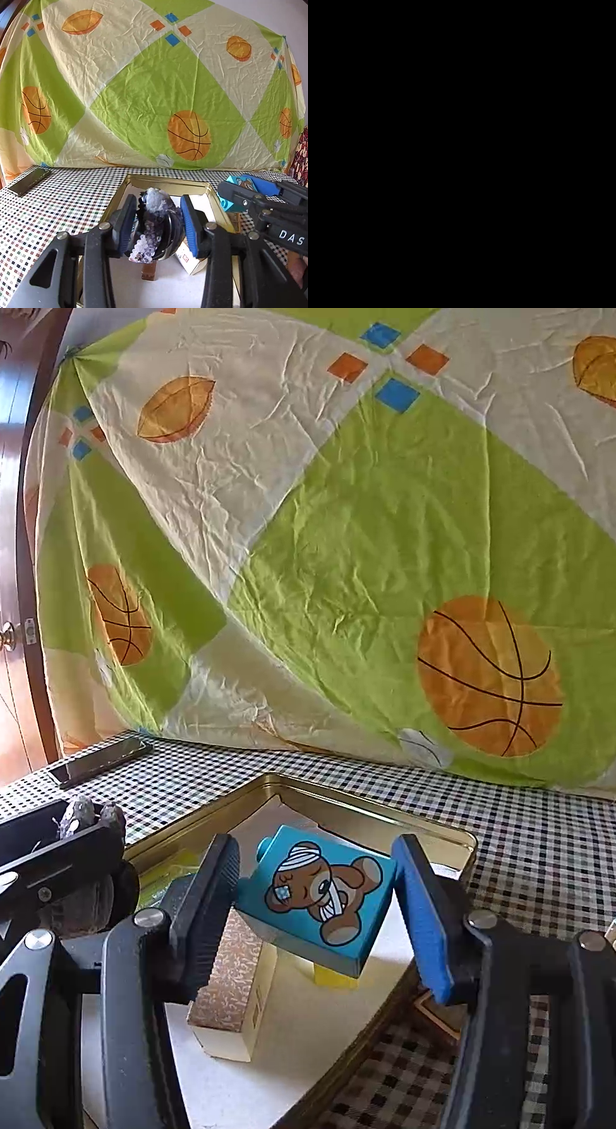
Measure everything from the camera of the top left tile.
how far away is the sports-print sheet at x=162, y=83 from the camera in this shot
Use a full sentence. In camera coordinates, the sports-print sheet at x=162, y=83 has a depth of 382 mm.
how far away is the gold metal tray at x=207, y=187 from the camera in this shot
Use a full sentence. In camera coordinates, the gold metal tray at x=207, y=187 has a depth of 313 mm.
how far away is pixel x=172, y=258 from the camera in this shot
Use a full sentence. In camera coordinates, pixel x=172, y=258 has a depth of 169 mm.
how far away is pixel x=161, y=242 from the camera in this shot
Use a full sentence. In camera coordinates, pixel x=161, y=242 has a depth of 94 mm.
how far away is pixel x=154, y=114 from the camera in this shot
Use a full sentence. In camera coordinates, pixel x=154, y=114 has a depth of 409 mm.
how far away is pixel x=103, y=235 from the camera in this shot
Use a full sentence. In camera coordinates, pixel x=103, y=235 has a depth of 66 mm.
Say how far the gold metal tray at x=207, y=187 is from the sports-print sheet at x=162, y=83. Use a full sentence. In the real scene, the gold metal tray at x=207, y=187 and the sports-print sheet at x=162, y=83 are separated by 306 mm, point to point.
